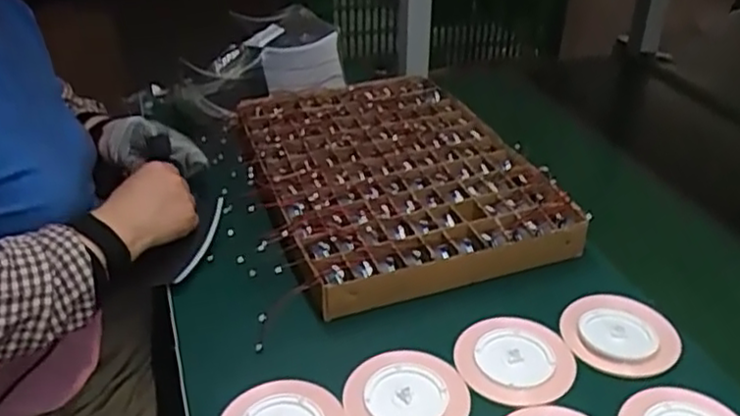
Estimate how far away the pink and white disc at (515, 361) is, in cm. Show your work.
Opposite edges: (454, 361), (576, 361)
Real size ≈ 10.6 cm
Size in the image = 576 − 454 = 122 px
Focal length ≈ 690 px
Depth = focal length × real size ÷ size in the image = 690 × 10.6 ÷ 122 = 60.0 cm
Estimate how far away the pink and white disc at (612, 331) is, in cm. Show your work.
Opposite edges: (564, 308), (675, 364)
Real size ≈ 11.1 cm
Size in the image = √((675 − 564)² + (364 − 308)²) = 124 px
Depth = focal length × real size ÷ size in the image = 690 × 11.1 ÷ 124 = 61.8 cm
